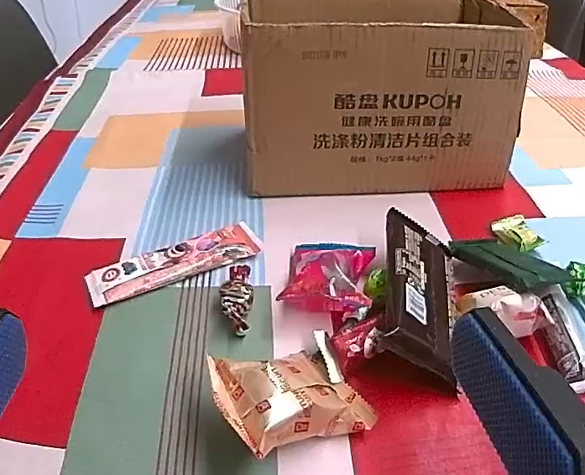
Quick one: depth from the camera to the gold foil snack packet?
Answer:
22.8 centimetres
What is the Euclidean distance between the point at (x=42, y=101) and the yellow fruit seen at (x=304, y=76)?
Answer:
The camera can't see the yellow fruit from here.
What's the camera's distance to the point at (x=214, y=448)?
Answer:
24.9 centimetres
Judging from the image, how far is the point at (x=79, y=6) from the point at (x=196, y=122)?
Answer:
184.7 centimetres
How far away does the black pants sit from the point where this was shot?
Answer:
I don't see any black pants in this image.
